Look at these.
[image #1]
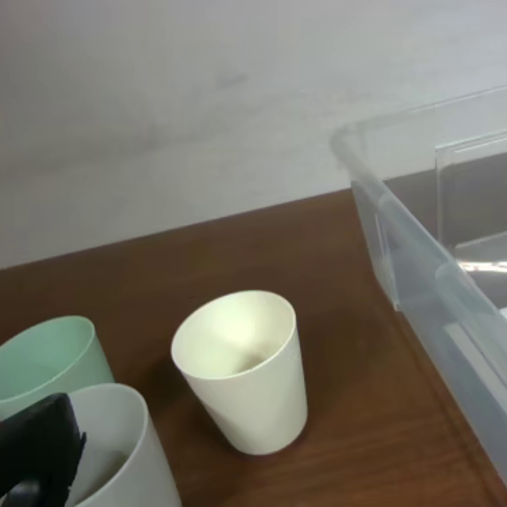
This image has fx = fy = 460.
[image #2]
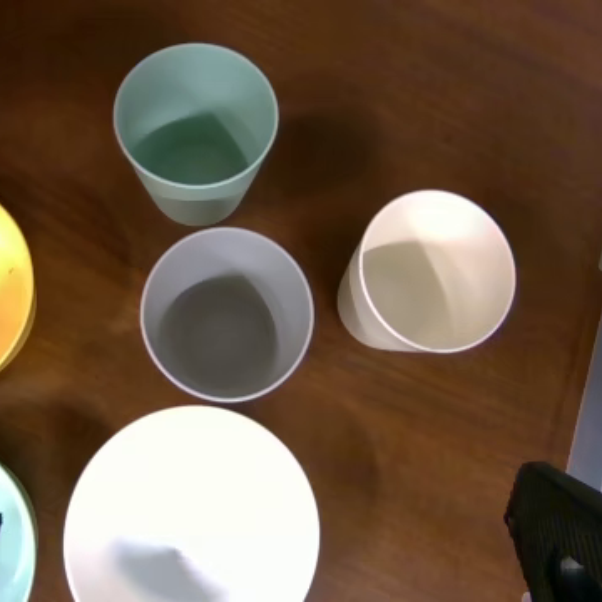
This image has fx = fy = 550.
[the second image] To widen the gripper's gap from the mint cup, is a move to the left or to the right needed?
right
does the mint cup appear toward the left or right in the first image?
left
